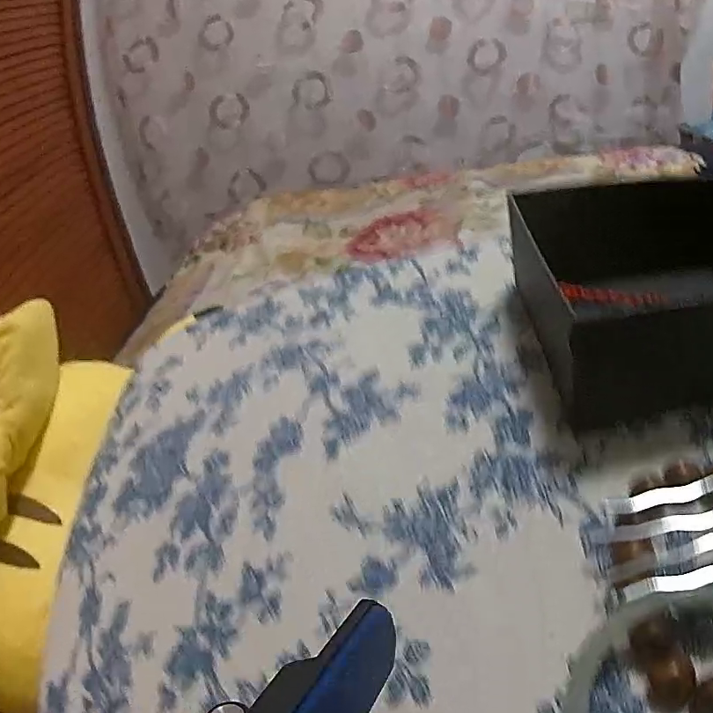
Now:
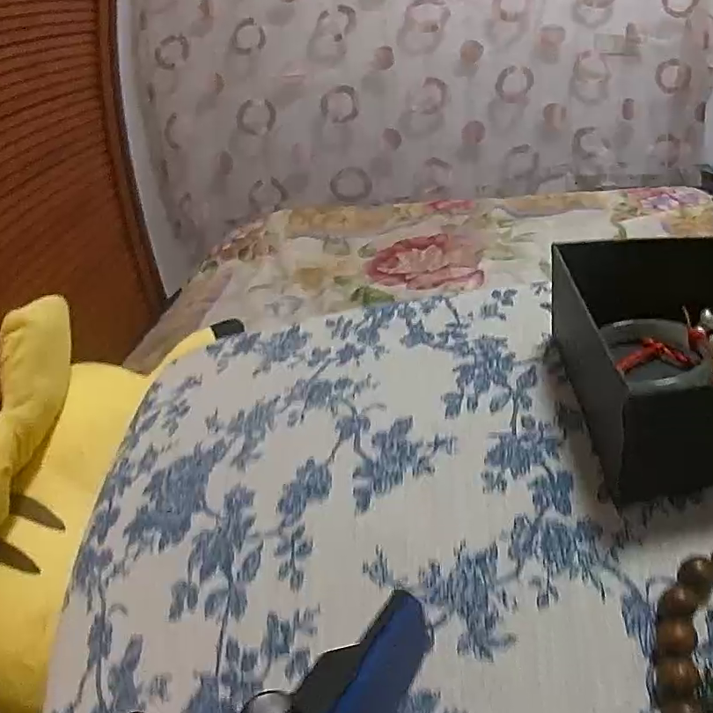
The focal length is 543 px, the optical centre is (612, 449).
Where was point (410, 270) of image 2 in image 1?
[391, 246]
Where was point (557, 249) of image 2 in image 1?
[513, 199]
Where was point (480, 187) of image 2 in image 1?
[458, 161]
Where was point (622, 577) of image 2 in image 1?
[580, 503]
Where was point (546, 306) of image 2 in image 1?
[507, 257]
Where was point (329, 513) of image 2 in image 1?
[300, 465]
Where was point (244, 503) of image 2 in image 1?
[221, 464]
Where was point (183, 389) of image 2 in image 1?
[165, 369]
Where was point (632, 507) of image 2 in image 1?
[590, 436]
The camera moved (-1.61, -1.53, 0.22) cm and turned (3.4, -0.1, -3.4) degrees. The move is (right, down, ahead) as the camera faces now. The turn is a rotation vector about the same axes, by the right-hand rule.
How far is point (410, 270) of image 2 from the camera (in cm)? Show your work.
Match in image 1: (391, 246)
Lens distortion: too large to triangulate
Depth by eye: about 98.4 cm
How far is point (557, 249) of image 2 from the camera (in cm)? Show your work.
Match in image 1: (513, 199)
Lens distortion: too large to triangulate
Depth by eye: about 25.9 cm
